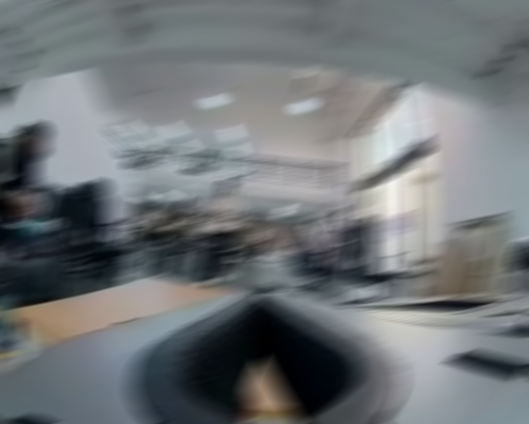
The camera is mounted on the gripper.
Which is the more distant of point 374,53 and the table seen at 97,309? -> point 374,53
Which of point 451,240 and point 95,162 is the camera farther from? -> point 95,162
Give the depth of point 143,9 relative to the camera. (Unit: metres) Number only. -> 1.37
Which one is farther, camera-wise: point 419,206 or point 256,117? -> point 256,117
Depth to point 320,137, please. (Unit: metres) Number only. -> 6.35
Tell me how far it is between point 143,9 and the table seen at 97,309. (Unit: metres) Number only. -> 2.39
